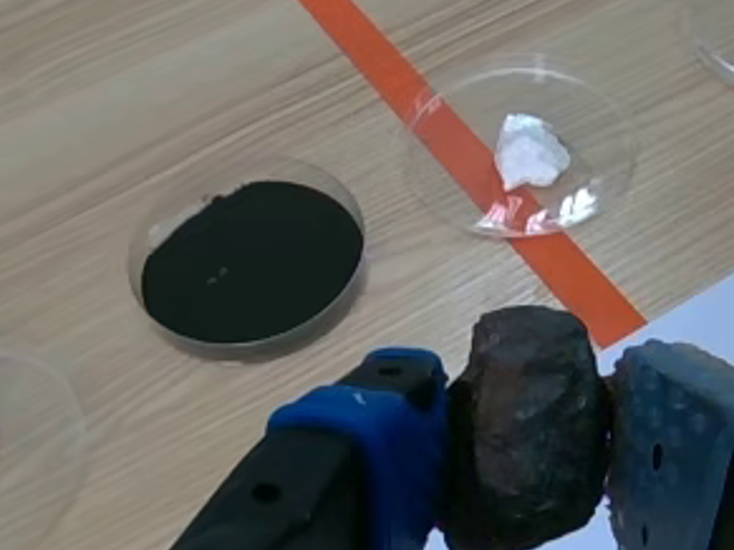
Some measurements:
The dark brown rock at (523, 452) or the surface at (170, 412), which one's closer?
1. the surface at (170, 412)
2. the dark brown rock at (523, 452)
2.
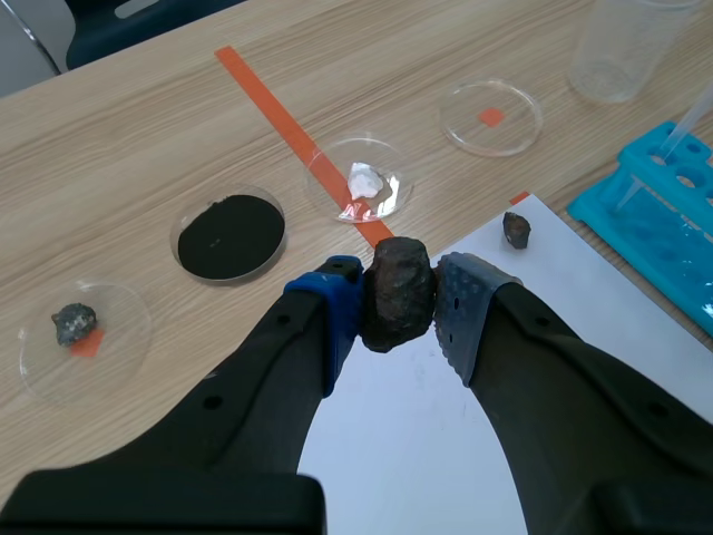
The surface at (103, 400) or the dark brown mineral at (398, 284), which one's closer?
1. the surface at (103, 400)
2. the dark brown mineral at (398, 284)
2.
